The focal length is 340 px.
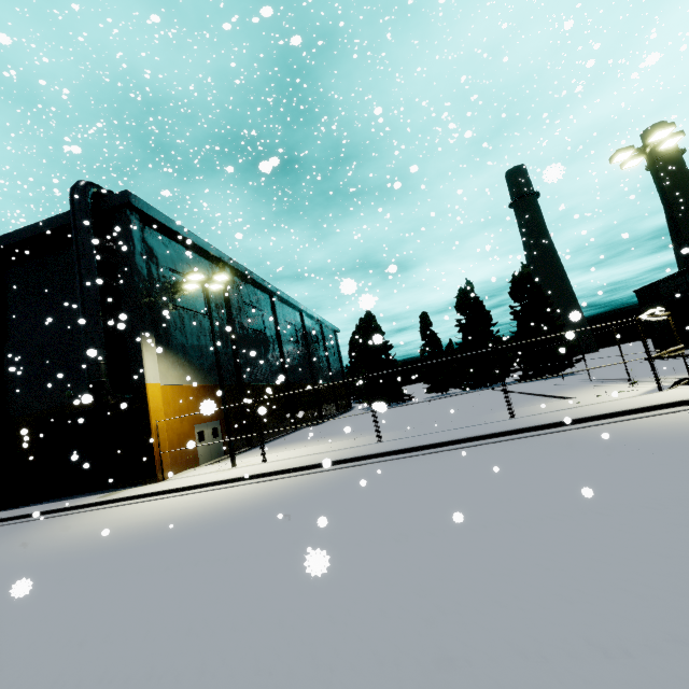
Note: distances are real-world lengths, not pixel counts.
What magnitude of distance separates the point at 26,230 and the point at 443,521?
26552 mm

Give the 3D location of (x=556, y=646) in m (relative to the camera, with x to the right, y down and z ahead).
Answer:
(1.86, 2.66, 3.04)

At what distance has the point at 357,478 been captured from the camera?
10.6m

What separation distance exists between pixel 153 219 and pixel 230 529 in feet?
63.8

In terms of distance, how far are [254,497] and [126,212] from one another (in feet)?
57.3

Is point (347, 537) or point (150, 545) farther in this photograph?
point (150, 545)

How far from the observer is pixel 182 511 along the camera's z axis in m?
11.1

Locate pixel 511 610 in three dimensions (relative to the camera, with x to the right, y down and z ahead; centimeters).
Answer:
(175, 278, 359)

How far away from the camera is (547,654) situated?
2982mm

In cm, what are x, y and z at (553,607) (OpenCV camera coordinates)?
(214, 269, 352)

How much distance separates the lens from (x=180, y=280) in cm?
2362

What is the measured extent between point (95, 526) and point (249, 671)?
11196mm

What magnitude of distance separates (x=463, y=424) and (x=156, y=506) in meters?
12.7

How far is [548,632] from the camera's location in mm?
3207

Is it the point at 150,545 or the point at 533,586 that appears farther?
the point at 150,545

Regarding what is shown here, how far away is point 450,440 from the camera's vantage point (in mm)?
12273

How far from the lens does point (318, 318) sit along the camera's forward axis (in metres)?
54.3

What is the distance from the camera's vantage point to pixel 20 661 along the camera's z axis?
4.55m

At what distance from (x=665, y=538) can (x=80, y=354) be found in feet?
79.8

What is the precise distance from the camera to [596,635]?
3.05m

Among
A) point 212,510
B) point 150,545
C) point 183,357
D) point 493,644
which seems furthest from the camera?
point 183,357

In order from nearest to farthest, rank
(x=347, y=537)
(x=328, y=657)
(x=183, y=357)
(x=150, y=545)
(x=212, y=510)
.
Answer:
(x=328, y=657) → (x=347, y=537) → (x=150, y=545) → (x=212, y=510) → (x=183, y=357)

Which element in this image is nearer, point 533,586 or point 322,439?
point 533,586
